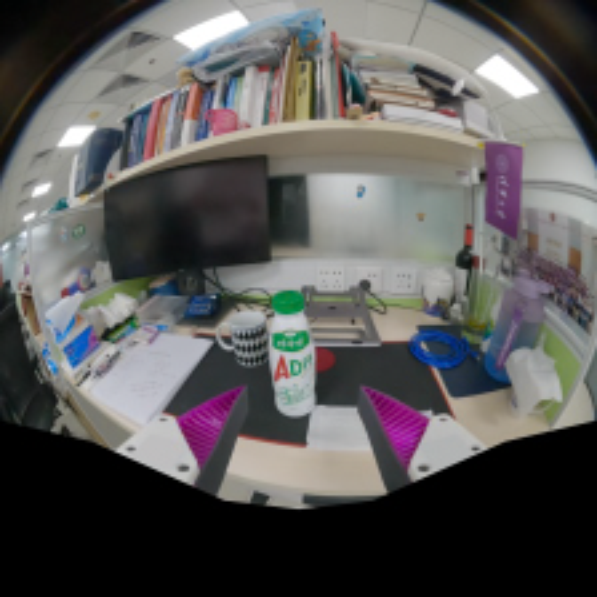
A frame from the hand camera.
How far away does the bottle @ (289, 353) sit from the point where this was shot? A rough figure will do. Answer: 0.29 metres.
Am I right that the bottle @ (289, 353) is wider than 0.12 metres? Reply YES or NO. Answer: NO.
